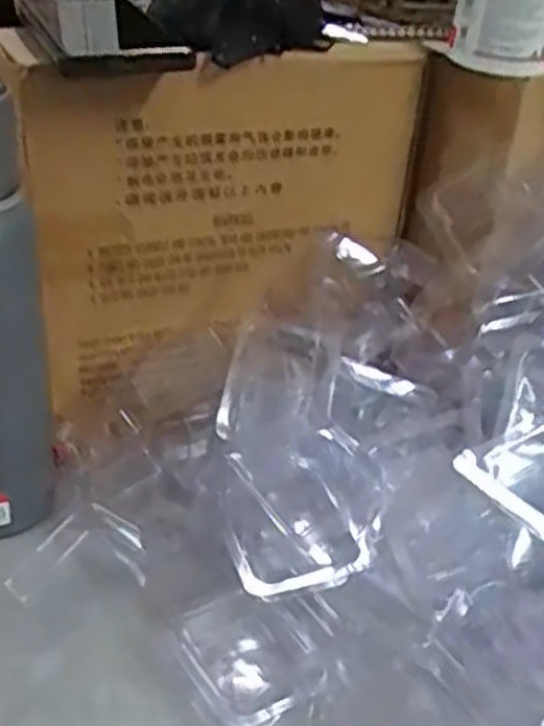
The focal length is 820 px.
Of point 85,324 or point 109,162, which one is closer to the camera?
point 109,162

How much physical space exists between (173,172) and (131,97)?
0.060 metres

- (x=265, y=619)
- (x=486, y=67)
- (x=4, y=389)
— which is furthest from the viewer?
(x=486, y=67)

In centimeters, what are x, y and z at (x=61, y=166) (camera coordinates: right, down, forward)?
(-13.1, -12.0, 52.5)

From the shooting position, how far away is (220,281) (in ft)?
2.029

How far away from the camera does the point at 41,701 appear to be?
0.430 meters

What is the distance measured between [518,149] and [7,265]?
0.349 m

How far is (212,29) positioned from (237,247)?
142mm

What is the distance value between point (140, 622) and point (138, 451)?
12.5 cm

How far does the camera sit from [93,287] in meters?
0.580

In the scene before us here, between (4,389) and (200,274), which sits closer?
(4,389)

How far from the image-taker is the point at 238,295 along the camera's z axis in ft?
2.060

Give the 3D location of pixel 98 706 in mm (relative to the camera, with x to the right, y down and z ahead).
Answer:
(-95, 188, 430)

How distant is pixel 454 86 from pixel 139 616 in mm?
421

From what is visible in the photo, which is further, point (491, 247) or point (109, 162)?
point (491, 247)

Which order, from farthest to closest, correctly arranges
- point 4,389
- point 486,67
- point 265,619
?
point 486,67 → point 4,389 → point 265,619

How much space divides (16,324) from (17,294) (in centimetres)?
2.2

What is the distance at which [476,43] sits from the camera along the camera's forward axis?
1.889 feet

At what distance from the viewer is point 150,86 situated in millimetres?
525

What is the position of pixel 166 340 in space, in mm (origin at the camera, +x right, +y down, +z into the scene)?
(-79, -16, 623)

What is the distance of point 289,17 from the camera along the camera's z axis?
54.1 cm

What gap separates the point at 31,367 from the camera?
1.714ft

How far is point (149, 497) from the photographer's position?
0.519 meters
